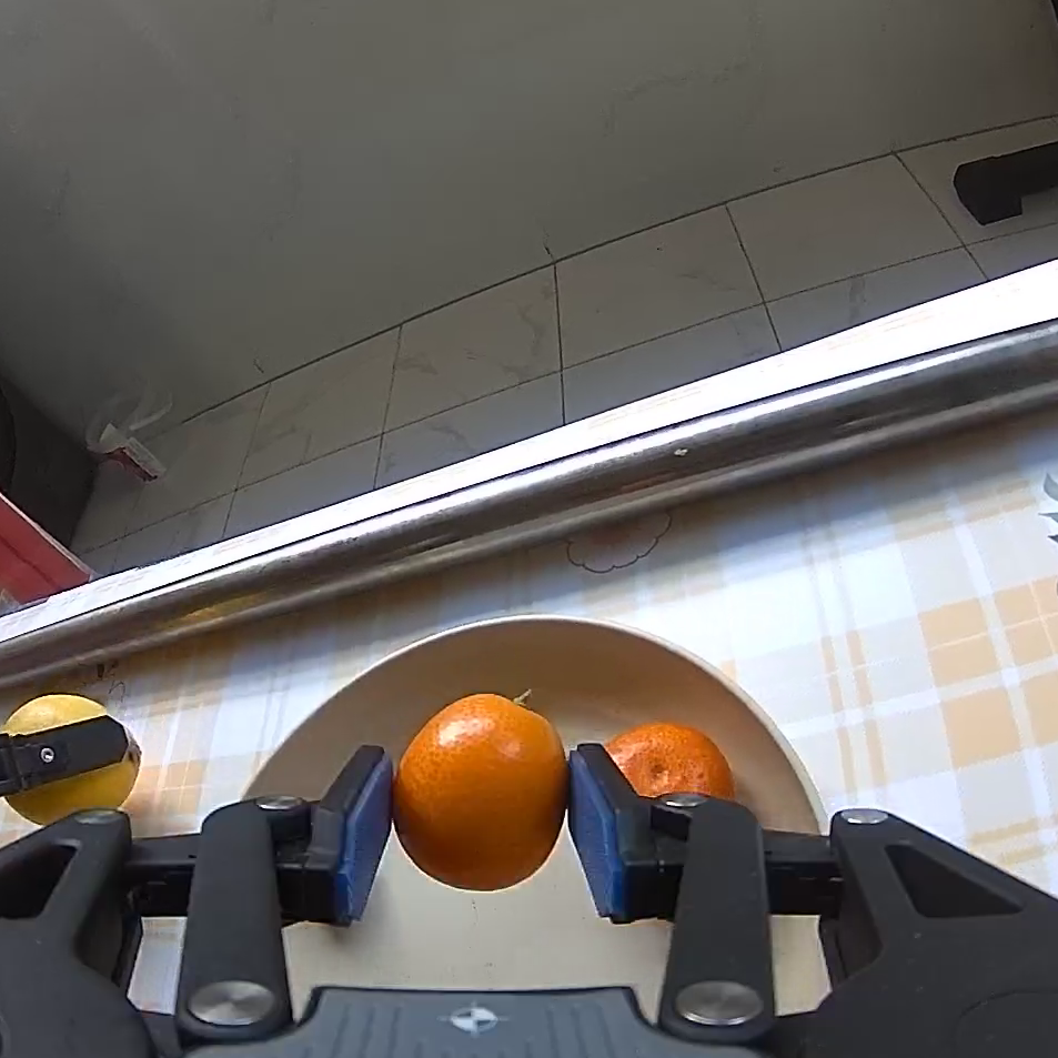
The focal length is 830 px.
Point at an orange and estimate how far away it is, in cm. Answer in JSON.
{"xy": [482, 777], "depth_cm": 12.5}
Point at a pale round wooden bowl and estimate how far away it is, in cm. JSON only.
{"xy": [593, 677], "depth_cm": 23.5}
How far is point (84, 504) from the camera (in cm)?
161.5
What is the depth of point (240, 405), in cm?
152.8
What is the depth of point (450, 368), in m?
1.268
